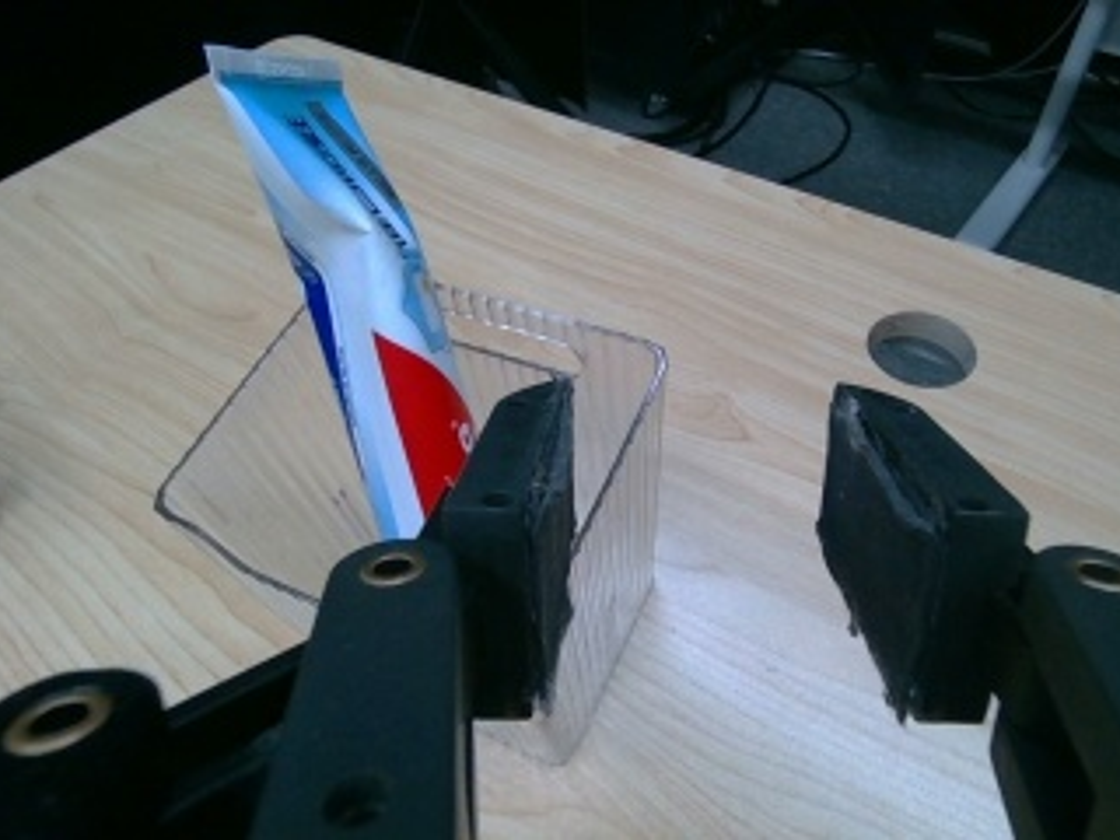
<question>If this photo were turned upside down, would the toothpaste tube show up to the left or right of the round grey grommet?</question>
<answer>right</answer>
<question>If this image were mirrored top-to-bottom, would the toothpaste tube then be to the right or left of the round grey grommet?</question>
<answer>left</answer>
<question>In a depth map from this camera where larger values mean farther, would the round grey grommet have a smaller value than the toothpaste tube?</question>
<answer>no</answer>
